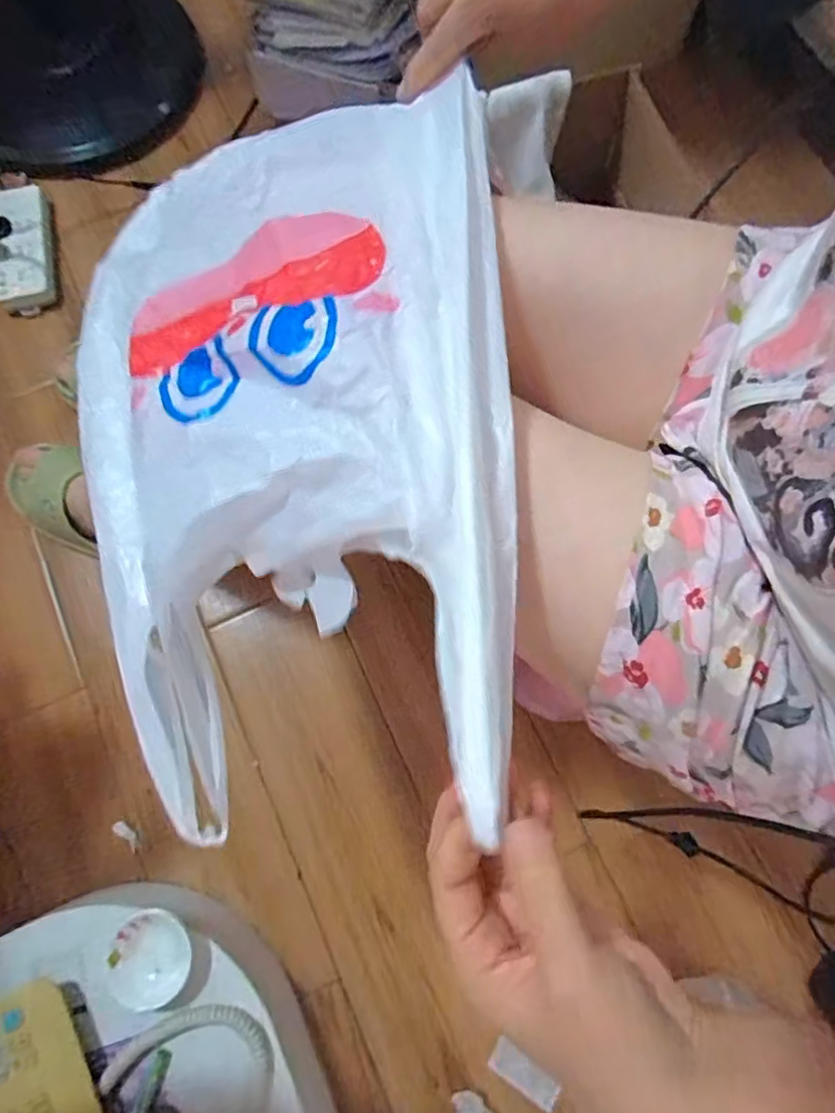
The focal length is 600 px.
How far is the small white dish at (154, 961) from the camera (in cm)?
54.2
